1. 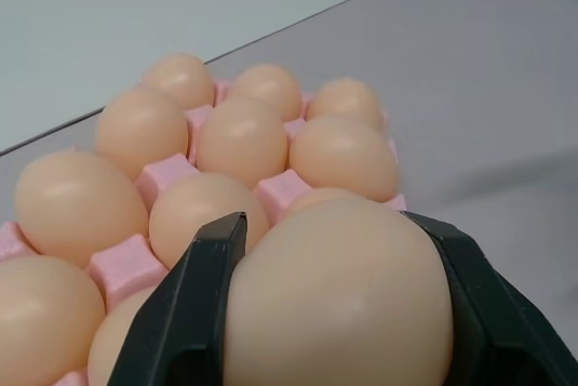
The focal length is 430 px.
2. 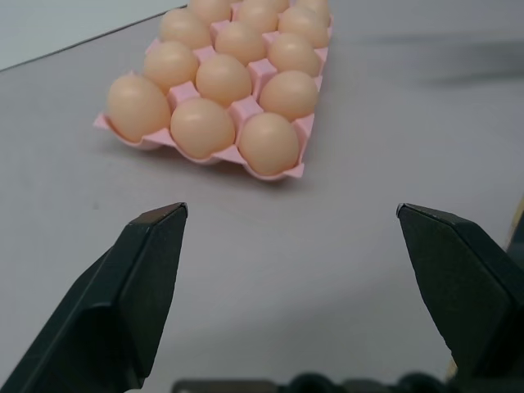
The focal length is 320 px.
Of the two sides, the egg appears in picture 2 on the left.
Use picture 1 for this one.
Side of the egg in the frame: left.
